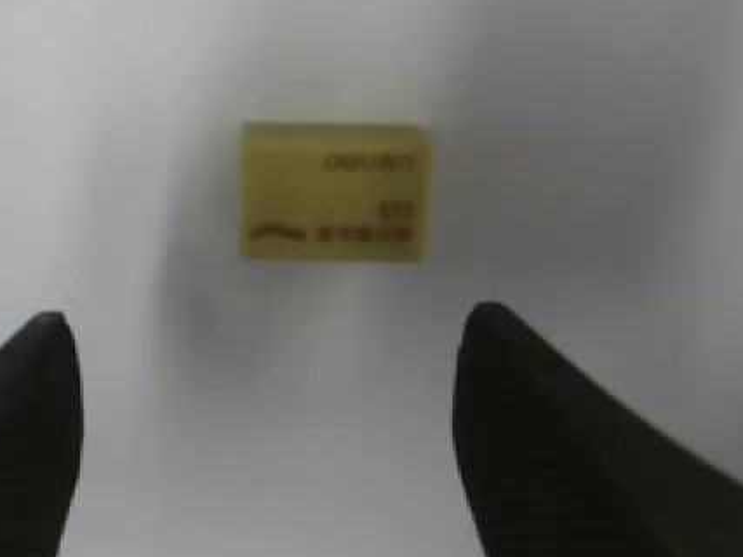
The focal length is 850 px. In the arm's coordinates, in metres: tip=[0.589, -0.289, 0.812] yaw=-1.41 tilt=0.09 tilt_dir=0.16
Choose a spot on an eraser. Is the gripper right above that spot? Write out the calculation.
Eraser: at (334, 192)
Spot straight below the gripper: (270, 278)
Error right in the image ~ 0.010 m
Error up in the image ~ 0.020 m
Image right, in the arm's axes = (cos(yaw), sin(yaw)) = (cos(-1.41), sin(-1.41)) = (0.160, -0.987)
Image up, in the arm's axes = (-sin(yaw), cos(yaw)) = (0.987, 0.160)
Move = error right * image right + error up * image up = 0.010 * (0.160, -0.987) + 0.020 * (0.987, 0.160) = (0.021, -0.007) m
Target = tip + move = (0.589, -0.289) + (0.021, -0.007) = (0.610, -0.296) m
Distance to move = sqrt(0.021**2 + (-0.007)**2) = 0.022 m
Lined up (within 0.02 m)? 0.022 >= 0.02, so no
